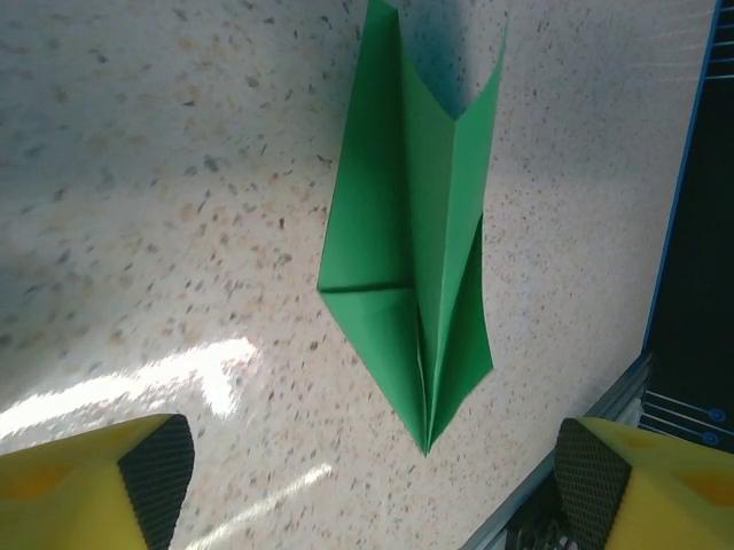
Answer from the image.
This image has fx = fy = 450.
point x=302, y=236 or point x=120, y=266 nearer to camera
A) point x=120, y=266
B) point x=302, y=236
=> A)
Say whether point x=606, y=485 sits closer to the lens than point x=189, y=155 does.
A) Yes
B) No
=> A)
What's the range from the camera to point x=400, y=243?
A) 0.18 m
B) 0.09 m
=> A)
Which would the camera see as farther away: point x=490, y=526 or point x=397, y=188?
A) point x=397, y=188
B) point x=490, y=526
=> B)
